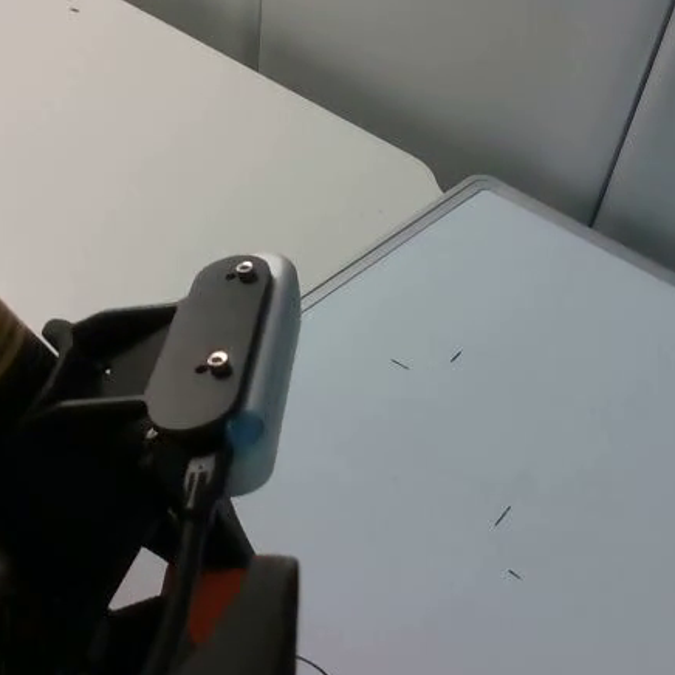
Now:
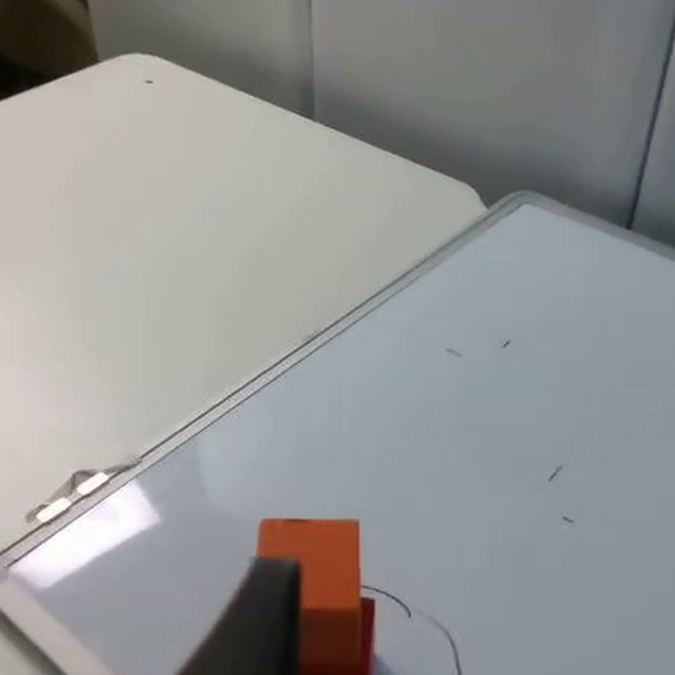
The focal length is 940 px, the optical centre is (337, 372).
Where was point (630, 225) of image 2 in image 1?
[593, 222]
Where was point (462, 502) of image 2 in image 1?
[400, 550]
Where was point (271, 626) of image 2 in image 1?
on the gripper
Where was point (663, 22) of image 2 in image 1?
[654, 6]
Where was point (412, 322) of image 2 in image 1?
[355, 326]
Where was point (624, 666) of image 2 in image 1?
out of view
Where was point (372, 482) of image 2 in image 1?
[301, 521]
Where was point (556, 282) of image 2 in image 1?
[514, 287]
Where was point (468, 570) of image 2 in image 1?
[403, 635]
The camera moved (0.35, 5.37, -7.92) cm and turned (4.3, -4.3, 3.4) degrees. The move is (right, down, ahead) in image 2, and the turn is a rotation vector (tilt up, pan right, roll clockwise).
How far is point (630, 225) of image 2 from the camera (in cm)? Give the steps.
Same point in image 1: (593, 222)
Lens distortion: small
Corrected for the turn = (593, 222) rotated by (-4.3, 4.3, -3.4) degrees = (660, 274)
Parallax in y = 274 - 225 = 49 px
Pixels from centre = 274 - 372 = -98 px
Depth = (focal length · move down - pixels from centre · move ahead) / parallax = (940 · 5.37 - (-98) · (-7.92)) / 49 = (5047.8 - 776.16) / 49 = 4271.64 / 49 = 87.2 cm
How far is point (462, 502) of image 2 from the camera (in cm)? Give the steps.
Same point in image 1: (400, 550)
Lens distortion: small
Corrected for the turn = (400, 550) rotated by (-4.3, 4.3, -3.4) degrees = (486, 620)
Parallax in y = 620 - 502 = 118 px
Pixels from centre = 620 - 372 = 248 px
Depth = (focal length · move down - pixels from centre · move ahead) / parallax = (940 · 5.37 - 248 · (-7.92)) / 118 = (5047.8 - (-1964.16)) / 118 = 7011.96 / 118 = 59.4 cm
